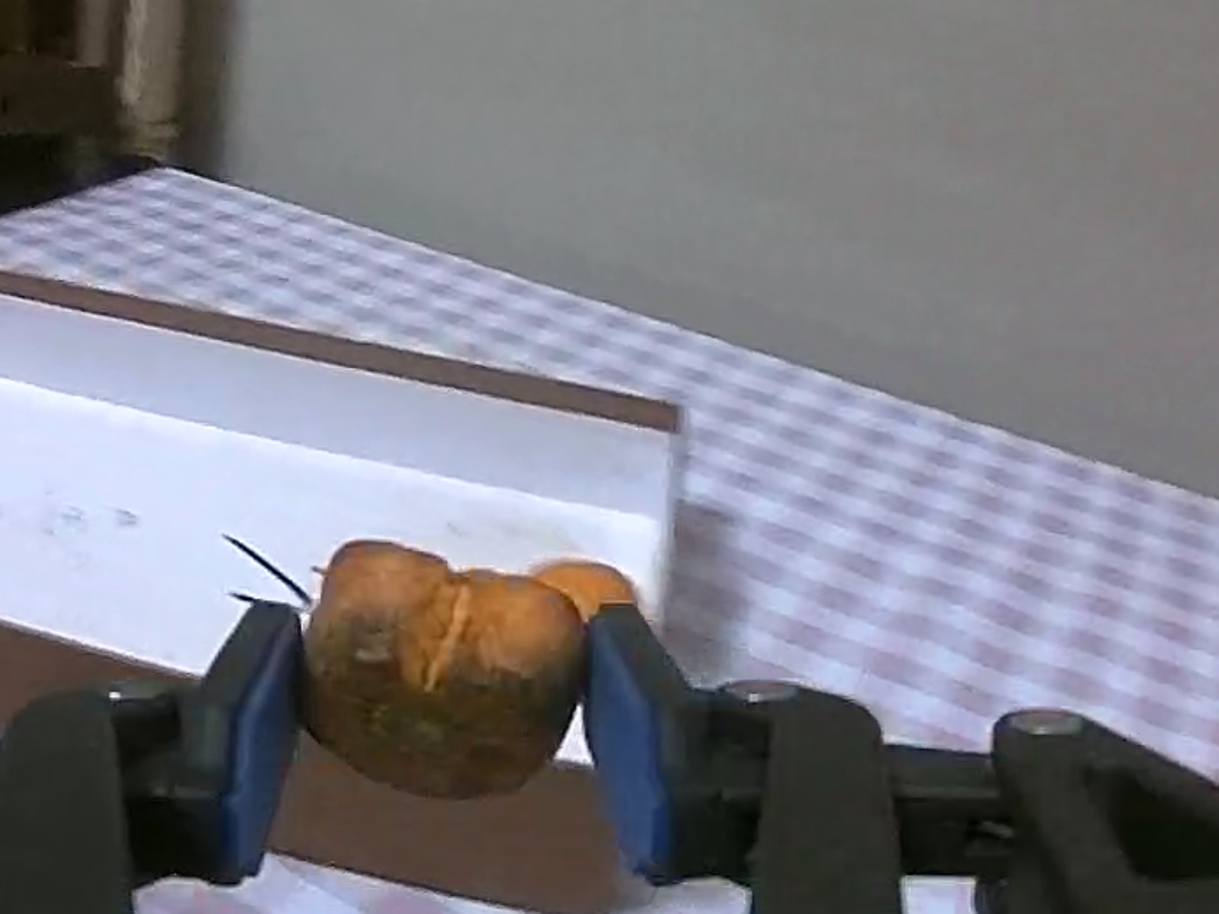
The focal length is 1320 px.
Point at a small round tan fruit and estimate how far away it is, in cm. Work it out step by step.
Position in the image: (441, 698)
Edge pixels: (410, 790), (464, 575)
Span in pixels = sqrt((464 - 410)^2 + (790 - 575)^2) = 222 px
Real span ≈ 2.4 cm
Depth = focal length * real span / span in pixels = 1320 * 2.4 / 222 = 14.3 cm
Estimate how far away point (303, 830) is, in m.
0.283
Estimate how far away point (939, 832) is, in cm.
8.7
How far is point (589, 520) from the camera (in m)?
0.459
